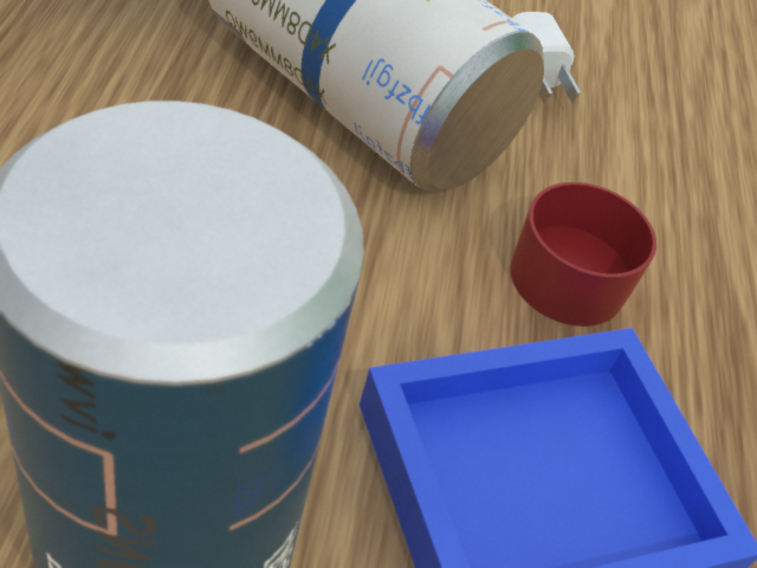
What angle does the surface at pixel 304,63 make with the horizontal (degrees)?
87
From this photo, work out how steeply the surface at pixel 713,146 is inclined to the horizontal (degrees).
0
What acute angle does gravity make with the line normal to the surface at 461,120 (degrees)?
90
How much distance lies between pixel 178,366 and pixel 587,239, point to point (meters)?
0.231
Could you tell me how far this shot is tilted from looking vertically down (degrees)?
42
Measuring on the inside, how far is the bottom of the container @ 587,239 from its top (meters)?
0.020
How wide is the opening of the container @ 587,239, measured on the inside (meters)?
0.041
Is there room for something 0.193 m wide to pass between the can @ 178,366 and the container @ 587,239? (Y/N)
N
